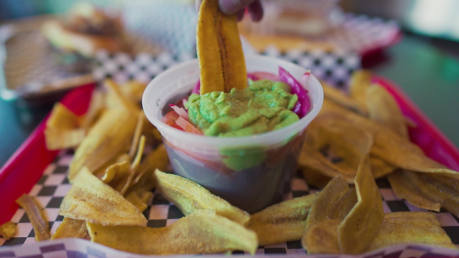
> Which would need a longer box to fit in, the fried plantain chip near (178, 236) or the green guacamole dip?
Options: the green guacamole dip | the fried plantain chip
the fried plantain chip
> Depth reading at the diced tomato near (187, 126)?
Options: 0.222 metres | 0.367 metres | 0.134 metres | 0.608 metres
0.222 metres
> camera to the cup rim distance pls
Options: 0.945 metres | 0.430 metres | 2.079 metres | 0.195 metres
0.195 metres
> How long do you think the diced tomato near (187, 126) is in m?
0.019 metres
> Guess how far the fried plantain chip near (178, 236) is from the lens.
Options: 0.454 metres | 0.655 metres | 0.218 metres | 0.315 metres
0.218 metres
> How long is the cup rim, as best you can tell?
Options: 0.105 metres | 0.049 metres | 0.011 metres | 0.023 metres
0.105 metres
